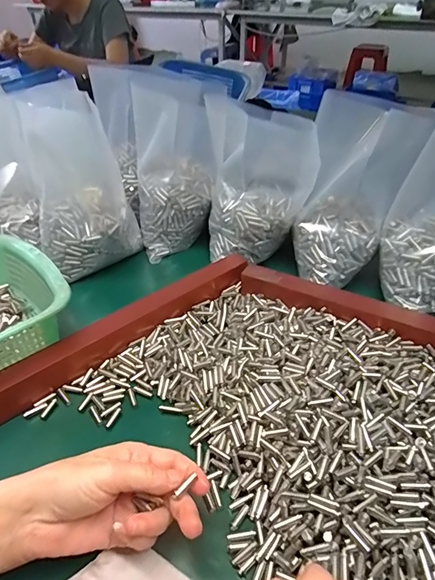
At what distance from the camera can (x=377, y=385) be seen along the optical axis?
369mm

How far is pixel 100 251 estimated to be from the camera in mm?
521

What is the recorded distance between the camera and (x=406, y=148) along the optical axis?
0.412 meters

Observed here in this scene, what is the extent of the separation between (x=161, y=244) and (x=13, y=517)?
0.397m

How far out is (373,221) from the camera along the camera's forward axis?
1.603 ft

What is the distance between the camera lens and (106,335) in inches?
15.99

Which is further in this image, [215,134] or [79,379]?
[215,134]

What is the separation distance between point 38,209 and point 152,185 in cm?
16.3

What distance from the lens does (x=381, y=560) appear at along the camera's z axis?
0.255m

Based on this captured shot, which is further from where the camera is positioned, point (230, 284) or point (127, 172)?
point (127, 172)

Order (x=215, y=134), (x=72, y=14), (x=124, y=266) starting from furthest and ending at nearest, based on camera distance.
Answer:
(x=72, y=14) → (x=124, y=266) → (x=215, y=134)

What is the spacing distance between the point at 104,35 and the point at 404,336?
137.1 cm

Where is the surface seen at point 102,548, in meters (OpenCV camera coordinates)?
(-0.078, 0.176, 0.269)

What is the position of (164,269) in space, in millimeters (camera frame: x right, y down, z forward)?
(-80, -31, 593)

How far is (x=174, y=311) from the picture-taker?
0.471m

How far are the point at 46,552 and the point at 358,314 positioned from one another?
1.157 ft

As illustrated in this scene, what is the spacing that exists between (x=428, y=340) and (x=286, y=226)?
21.3 centimetres

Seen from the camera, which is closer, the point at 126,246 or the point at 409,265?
the point at 409,265

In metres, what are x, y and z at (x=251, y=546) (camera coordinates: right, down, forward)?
(0.024, 0.179, 0.277)

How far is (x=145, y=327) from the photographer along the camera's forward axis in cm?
44.7

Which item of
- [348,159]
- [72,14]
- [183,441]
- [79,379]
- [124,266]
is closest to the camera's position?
[183,441]

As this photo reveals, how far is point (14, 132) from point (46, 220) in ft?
0.472

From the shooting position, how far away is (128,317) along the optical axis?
42.3cm
